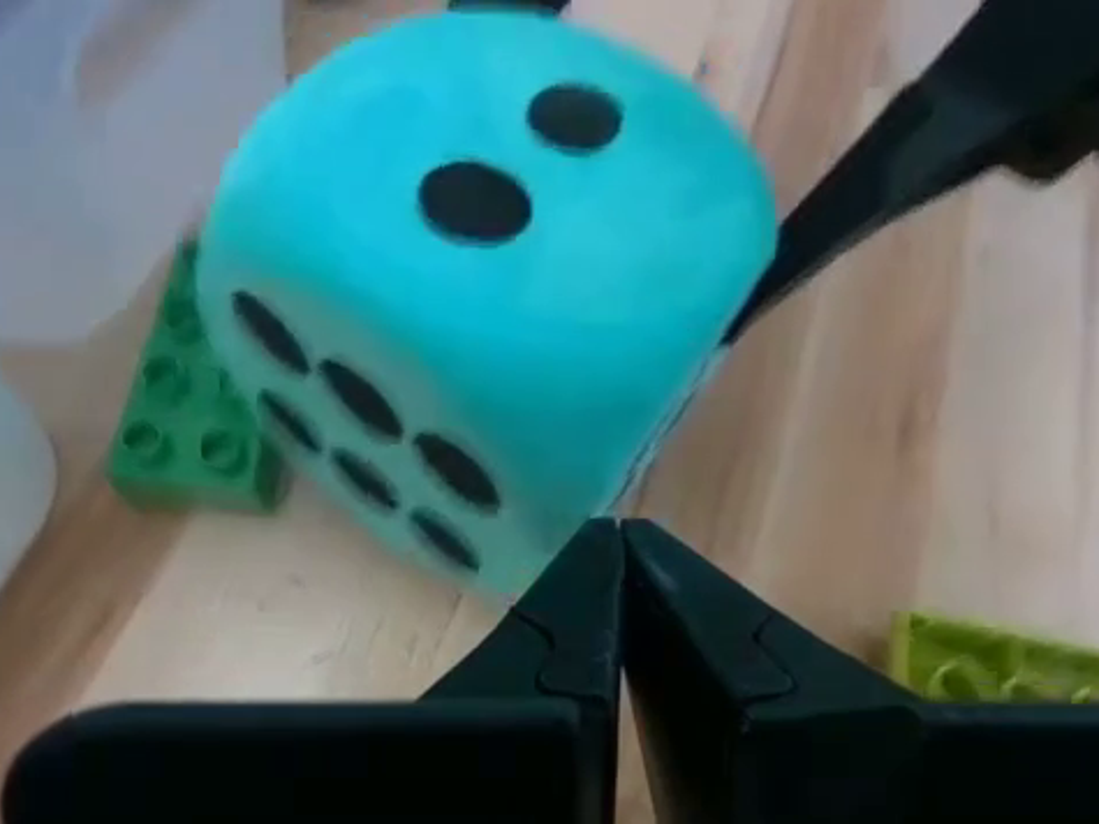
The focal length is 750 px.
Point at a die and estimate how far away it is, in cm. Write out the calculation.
Location: (489, 244)
Edge pixels: (255, 125), (678, 407)
Size in the image = sqrt((678 - 255)^2 + (407 - 125)^2) = 508 px
Real size ≈ 7.6 cm
Depth = focal length * real size / size in the image = 750 * 7.6 / 508 = 11.2 cm
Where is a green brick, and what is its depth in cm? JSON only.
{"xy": [961, 660], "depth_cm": 16.7}
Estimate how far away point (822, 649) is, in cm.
6.7
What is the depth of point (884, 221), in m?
0.133
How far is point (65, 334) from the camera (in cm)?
18.6
